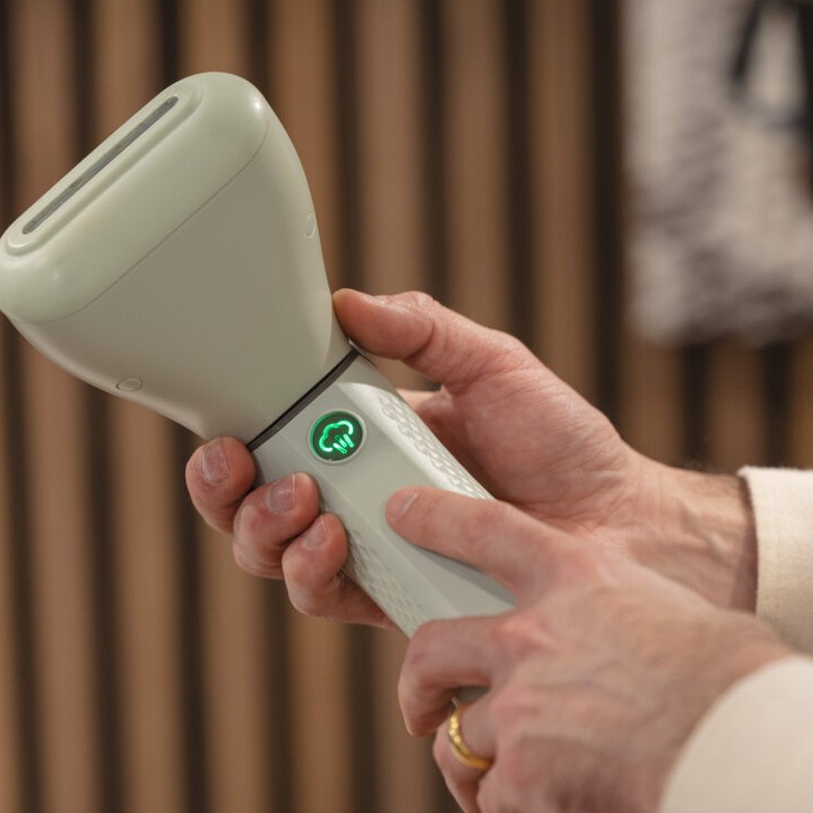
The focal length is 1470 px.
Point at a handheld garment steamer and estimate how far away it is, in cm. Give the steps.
Location: (230, 324)
Edges: (92, 155), (476, 613)
Size in the image = sqrt((476 - 92)**2 + (613 - 155)**2) = 598 px
True size ~ 18.0 cm
Distance from the camera = focal length * true size / size in the image = 1470 * 18.0 / 598 = 44.2 cm
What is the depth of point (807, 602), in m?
0.543
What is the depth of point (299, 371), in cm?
47.0
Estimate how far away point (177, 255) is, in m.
0.430
